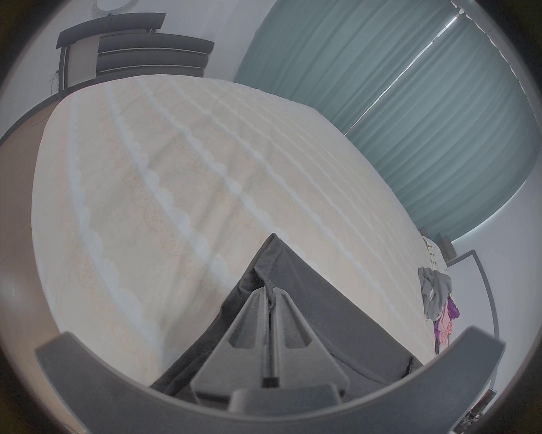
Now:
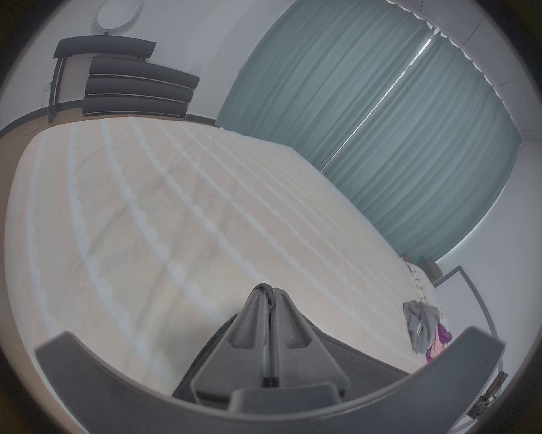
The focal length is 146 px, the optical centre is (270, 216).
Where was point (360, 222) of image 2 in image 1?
[382, 187]
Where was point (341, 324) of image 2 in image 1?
[370, 260]
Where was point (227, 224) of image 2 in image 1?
[272, 157]
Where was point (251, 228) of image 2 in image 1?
[291, 164]
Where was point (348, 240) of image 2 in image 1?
[372, 196]
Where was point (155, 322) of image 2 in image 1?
[218, 225]
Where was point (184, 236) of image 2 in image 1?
[238, 161]
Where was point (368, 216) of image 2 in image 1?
[389, 185]
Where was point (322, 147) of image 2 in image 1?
[346, 111]
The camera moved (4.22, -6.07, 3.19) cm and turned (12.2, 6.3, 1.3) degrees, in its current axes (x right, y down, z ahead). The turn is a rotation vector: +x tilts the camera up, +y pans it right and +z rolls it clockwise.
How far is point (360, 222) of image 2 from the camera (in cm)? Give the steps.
Same point in image 1: (382, 187)
Lens distortion: too large to triangulate
Depth by eye ≈ 80.2 cm
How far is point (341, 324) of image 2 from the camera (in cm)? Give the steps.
Same point in image 1: (370, 260)
Lens distortion: too large to triangulate
Depth by eye ≈ 21.1 cm
